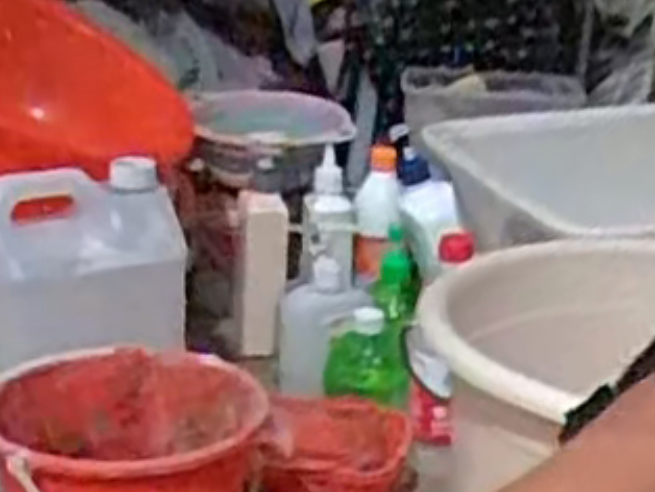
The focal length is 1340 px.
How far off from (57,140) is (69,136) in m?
0.025

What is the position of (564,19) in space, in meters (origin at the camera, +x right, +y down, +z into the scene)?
(0.318, -0.304, 1.795)

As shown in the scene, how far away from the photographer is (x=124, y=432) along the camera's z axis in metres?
1.059

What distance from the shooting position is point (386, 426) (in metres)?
1.223

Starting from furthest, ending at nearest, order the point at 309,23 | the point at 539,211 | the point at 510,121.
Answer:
the point at 309,23
the point at 510,121
the point at 539,211

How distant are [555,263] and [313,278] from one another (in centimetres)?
40.7

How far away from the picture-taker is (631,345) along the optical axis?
96.4 cm

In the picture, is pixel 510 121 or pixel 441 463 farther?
pixel 510 121

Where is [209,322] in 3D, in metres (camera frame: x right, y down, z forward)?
(-0.126, 0.082, 1.450)

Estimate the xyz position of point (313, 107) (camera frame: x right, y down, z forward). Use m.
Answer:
(-0.015, -0.157, 1.522)

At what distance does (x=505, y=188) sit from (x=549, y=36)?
1.582ft

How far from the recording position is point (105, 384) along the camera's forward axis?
1.041 metres

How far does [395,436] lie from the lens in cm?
122.3

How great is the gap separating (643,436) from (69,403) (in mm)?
843

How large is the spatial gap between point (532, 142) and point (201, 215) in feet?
1.324

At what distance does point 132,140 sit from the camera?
1.565 meters

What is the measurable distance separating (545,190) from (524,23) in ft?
1.319

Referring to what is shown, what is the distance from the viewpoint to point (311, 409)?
3.923ft

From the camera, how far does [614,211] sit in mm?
1516

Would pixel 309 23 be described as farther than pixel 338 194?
Yes

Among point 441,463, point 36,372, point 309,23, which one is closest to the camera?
point 36,372

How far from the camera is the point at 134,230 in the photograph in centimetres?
113.1

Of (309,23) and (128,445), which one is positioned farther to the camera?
(309,23)
